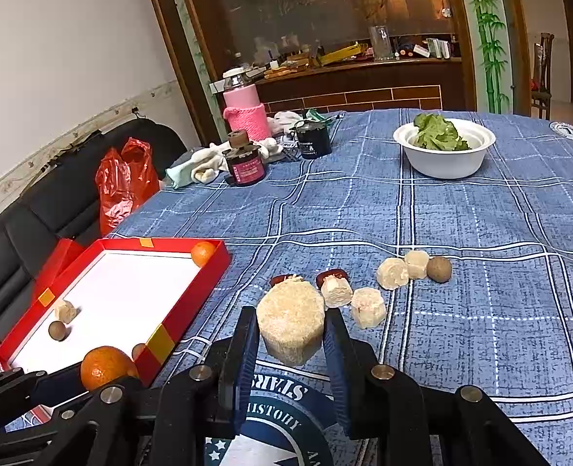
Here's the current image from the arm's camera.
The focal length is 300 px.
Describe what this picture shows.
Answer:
A black gripper reaches over a table covered with a blue patterned cloth, where pale chunks lie near a red-rimmed white tray, a white bowl of leafy greens, and assorted jars and cloths.
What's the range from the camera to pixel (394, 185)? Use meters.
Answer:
0.376 metres
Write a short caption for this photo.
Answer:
Robot gripper over a cluttered dining table
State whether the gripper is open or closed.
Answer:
The gripper's black fingers are partly closed, with a pale round chunk at their tips.
